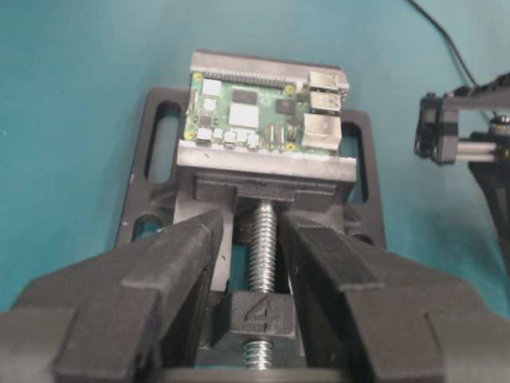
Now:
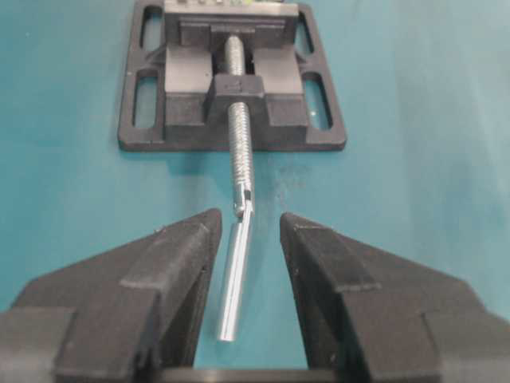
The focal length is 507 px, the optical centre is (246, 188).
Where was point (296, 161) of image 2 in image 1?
out of view
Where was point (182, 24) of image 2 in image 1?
[200, 181]
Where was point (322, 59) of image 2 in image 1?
[376, 212]
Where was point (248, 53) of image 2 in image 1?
[282, 217]
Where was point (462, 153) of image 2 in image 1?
out of view
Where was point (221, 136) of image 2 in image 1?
[232, 356]
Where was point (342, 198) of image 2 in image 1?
out of view
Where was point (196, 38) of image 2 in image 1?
[216, 194]
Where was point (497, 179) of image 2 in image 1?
out of view
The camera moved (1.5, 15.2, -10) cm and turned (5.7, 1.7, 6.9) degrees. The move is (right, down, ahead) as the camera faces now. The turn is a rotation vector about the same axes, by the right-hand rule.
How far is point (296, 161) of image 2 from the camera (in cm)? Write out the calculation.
Match in image 1: out of view, so can't triangulate
Estimated depth ≈ 36.9 cm
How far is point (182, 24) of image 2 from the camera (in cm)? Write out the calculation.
Match in image 1: (200, 181)
Lens distortion: small
With the camera's turn undone = (200, 181) rotated by (-5.7, -1.7, -6.9) degrees = (187, 238)
Shift in y = 238 - 24 = 214 px
Pixels from centre = 238 - 188 = 50 px
Depth = (focal length × move down - pixels from centre × move ahead) / shift = (507 × 15.2 - 50 × (-10)) / 214 = (7706.4 - (-500)) / 214 = 8206.4 / 214 = 38.3 cm
